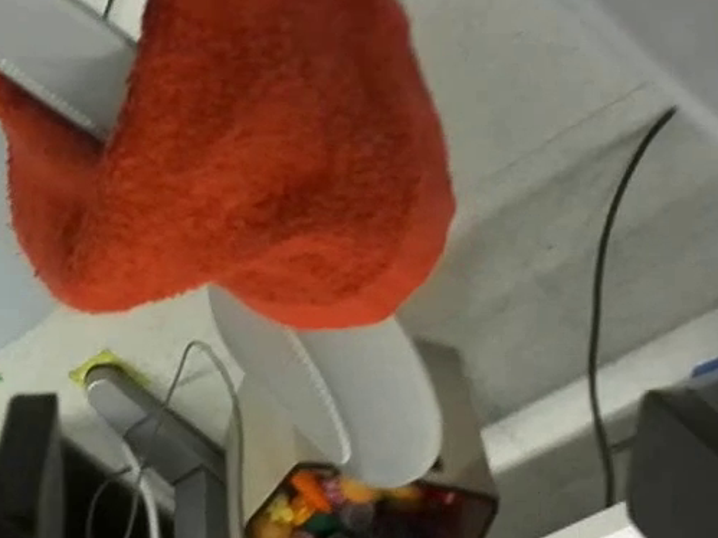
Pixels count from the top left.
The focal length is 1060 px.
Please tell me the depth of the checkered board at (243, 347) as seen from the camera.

Not visible.

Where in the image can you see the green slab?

Not in the image.

please estimate depth for the point at (12, 265)

2.7 ft.

how far away is the point at (563, 429) from the point at (189, 330)

1.9 ft.

10 ft — is the toy-filled bin at (359, 522) closer than that to the camera?

Yes.

